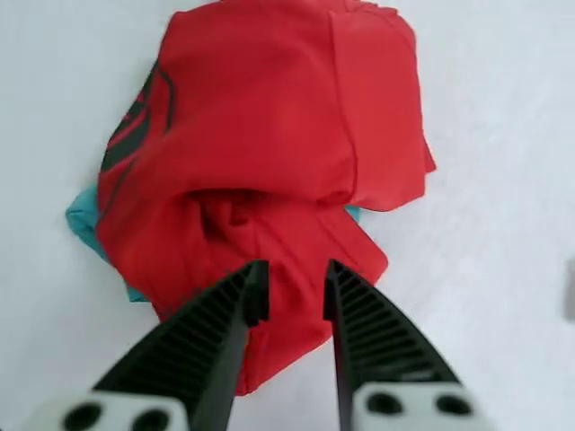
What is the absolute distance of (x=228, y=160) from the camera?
0.17 meters

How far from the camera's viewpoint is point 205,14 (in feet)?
0.70

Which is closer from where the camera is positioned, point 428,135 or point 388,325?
point 388,325

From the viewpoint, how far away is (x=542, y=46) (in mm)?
241

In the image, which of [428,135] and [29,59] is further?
[29,59]

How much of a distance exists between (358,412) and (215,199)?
0.14 metres

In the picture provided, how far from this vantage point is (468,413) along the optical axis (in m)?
0.07

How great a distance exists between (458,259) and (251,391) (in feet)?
0.46

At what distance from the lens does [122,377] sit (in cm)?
8.3

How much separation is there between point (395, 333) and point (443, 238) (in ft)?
0.51

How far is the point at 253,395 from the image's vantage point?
24.0 centimetres

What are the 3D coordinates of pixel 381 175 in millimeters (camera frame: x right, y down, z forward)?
(47, -20, 201)

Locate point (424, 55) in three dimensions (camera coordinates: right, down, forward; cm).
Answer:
(8.5, -9.9, 25.1)

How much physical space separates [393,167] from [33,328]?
25.1cm

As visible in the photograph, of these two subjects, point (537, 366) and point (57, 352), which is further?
point (57, 352)

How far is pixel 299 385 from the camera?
0.776 feet

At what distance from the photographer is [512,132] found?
9.32 inches
